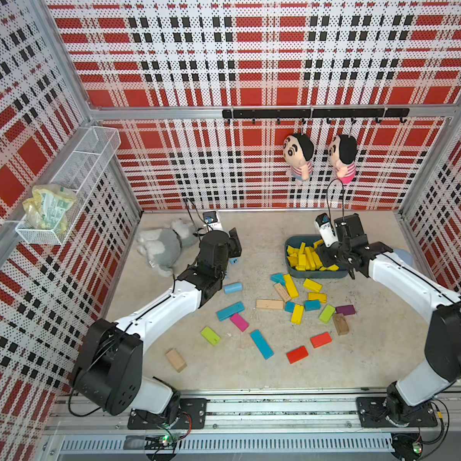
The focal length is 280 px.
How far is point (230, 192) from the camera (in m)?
1.231
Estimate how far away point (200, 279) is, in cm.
63.1
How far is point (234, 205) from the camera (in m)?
1.287
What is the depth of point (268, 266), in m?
1.055
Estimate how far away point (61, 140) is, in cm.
81.0
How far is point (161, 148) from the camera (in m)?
1.043
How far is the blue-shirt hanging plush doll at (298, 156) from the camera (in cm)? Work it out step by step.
Real size ~ 16.3 cm
Endpoints: (298, 132), (298, 180)
Size in pixels = 180 - 132 = 48 px
Depth = focal length * real size / size in pixels = 280 * 16.3 / 48 = 95.1 cm
